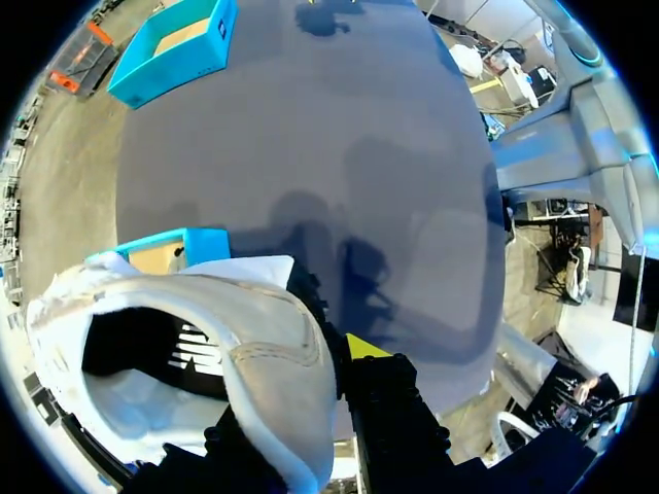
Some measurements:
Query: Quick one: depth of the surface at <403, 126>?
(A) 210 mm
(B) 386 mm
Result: B
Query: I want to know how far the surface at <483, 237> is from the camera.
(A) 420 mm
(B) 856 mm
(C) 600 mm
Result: A
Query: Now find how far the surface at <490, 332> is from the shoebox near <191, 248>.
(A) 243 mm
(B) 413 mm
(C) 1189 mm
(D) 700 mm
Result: D
